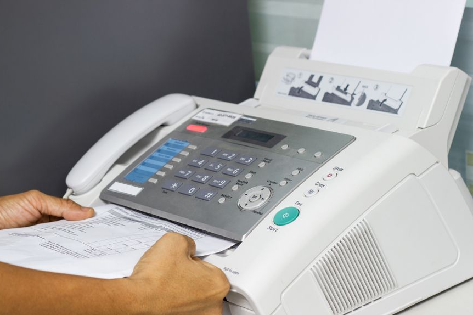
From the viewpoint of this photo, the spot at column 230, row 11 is 137 centimeters away.
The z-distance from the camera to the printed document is 95 centimeters.
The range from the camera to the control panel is 103 centimeters.
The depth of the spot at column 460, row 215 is 100 centimeters.
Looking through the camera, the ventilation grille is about 95 centimeters away.
